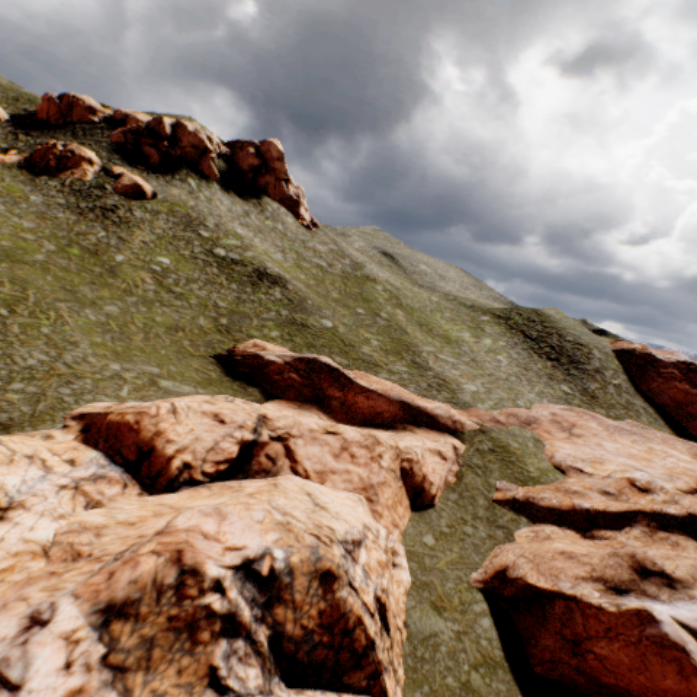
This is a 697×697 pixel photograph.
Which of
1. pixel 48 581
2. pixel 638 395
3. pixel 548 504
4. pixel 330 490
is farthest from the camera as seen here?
pixel 638 395

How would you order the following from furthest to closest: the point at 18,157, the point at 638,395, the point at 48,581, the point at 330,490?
1. the point at 638,395
2. the point at 18,157
3. the point at 330,490
4. the point at 48,581

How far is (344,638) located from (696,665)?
12.6 metres

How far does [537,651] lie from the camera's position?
18.7 meters

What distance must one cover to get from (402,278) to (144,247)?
42.4 metres

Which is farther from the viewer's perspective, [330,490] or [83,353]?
[83,353]

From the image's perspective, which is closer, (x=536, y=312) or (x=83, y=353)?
(x=83, y=353)

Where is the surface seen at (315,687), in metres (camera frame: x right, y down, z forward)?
(-0.94, 9.96, 13.05)

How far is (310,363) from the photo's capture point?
105ft

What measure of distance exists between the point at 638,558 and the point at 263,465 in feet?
59.4

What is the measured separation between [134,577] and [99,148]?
174 ft

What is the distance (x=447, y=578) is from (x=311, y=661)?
34.6 ft

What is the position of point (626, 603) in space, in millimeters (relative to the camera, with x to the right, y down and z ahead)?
(10902, 9995, 16647)

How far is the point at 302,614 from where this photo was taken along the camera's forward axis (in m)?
13.5

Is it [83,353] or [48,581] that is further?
[83,353]

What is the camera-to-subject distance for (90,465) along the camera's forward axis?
779 inches

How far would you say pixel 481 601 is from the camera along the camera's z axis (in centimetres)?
2094

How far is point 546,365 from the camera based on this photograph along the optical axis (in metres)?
51.8

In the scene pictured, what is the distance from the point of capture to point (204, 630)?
1174cm

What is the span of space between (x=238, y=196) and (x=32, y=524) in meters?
49.3

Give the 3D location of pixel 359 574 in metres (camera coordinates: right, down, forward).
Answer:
(0.40, 7.73, 15.33)

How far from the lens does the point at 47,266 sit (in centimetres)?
3428

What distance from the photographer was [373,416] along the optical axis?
101 feet
